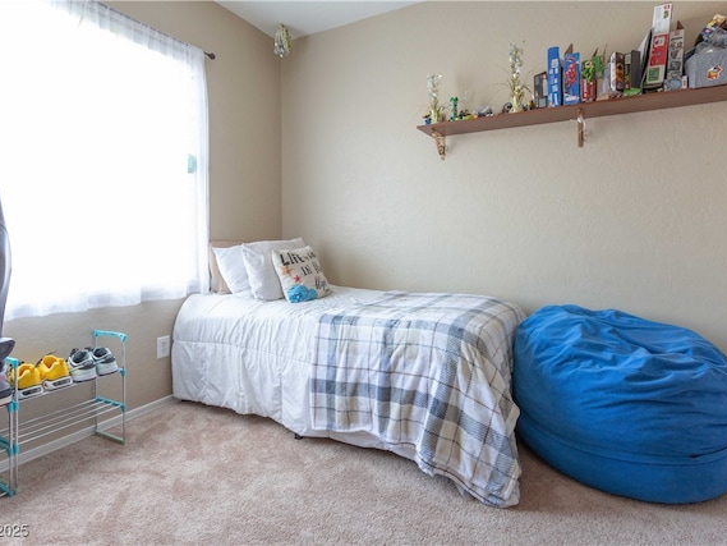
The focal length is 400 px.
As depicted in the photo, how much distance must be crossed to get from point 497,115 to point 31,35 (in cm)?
227

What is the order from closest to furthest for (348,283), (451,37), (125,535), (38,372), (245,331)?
(125,535) → (38,372) → (245,331) → (451,37) → (348,283)

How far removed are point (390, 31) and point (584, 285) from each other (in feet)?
7.00

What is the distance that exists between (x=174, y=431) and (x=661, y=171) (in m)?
2.90

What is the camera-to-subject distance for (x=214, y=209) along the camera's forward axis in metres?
2.70

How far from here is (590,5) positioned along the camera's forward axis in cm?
223

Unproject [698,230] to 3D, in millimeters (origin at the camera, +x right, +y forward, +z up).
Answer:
(1729, 2069, 218)

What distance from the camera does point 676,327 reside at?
75.5 inches

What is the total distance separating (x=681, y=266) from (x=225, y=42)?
10.1 feet

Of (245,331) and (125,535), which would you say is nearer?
(125,535)

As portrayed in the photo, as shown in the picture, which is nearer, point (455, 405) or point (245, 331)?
point (455, 405)

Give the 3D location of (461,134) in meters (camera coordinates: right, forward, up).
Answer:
(0.64, 2.63, 0.90)

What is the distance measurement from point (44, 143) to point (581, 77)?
260 centimetres

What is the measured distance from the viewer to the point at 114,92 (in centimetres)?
205

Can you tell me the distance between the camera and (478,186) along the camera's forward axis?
2594 mm

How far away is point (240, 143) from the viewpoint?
2.89 metres

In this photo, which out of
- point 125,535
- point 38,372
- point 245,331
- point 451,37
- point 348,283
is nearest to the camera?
point 125,535

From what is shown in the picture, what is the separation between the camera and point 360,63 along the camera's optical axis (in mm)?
2930

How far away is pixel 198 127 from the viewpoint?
8.14 feet

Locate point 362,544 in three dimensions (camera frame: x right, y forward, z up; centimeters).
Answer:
(0, 131, -88)

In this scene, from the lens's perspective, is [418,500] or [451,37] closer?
[418,500]

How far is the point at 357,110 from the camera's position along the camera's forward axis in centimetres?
297

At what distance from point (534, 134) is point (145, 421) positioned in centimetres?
277
